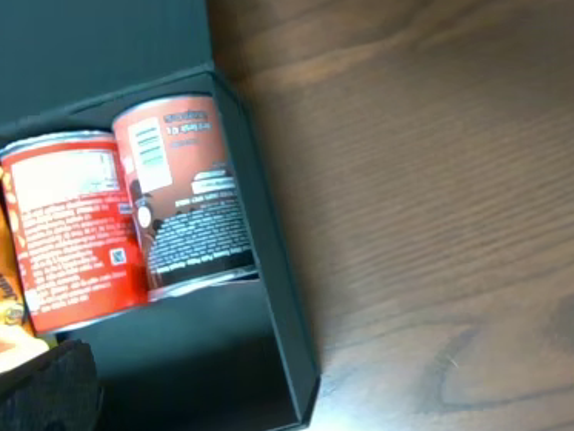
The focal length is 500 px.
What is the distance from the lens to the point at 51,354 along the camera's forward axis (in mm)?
88

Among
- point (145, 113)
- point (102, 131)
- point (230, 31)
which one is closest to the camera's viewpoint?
point (145, 113)

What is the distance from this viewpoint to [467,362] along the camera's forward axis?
0.306 m

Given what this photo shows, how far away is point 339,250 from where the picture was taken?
12.59 inches

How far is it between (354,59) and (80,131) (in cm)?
17.3

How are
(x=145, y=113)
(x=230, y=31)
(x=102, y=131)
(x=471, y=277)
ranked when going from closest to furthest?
(x=145, y=113) < (x=102, y=131) < (x=471, y=277) < (x=230, y=31)

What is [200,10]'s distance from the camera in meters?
0.275

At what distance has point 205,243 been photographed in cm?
25.9

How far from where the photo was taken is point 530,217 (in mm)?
304

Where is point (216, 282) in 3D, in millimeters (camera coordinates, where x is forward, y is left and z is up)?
(255, 34, -33)

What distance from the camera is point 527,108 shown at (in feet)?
1.007

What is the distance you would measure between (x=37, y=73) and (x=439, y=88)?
0.771 ft

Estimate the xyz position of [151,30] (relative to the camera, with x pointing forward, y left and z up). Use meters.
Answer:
(0.273, 0.073, 0.101)

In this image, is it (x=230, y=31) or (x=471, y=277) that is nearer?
(x=471, y=277)

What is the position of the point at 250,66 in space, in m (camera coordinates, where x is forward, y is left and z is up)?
(0.334, 0.024, 0.100)

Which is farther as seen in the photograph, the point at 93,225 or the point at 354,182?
the point at 354,182

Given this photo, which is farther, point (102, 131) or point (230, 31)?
point (230, 31)

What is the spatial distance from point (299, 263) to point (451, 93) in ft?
0.487

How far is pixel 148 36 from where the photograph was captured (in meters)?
0.271

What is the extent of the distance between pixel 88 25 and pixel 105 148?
0.070 metres

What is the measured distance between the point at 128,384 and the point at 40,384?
0.270 meters

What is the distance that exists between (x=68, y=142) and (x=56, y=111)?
0.022 m

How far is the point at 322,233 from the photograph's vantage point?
32.2cm
